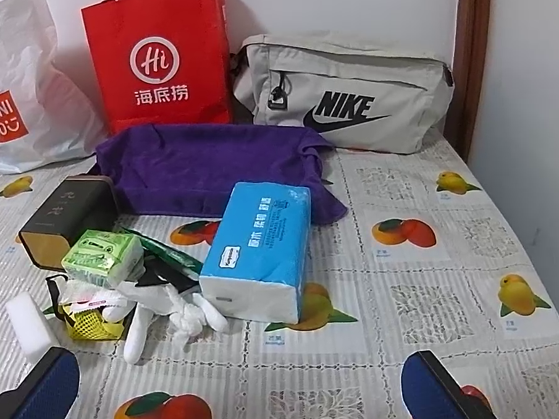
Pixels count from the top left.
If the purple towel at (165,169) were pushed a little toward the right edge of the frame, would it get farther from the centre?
no
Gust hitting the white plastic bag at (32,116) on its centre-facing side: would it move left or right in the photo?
left
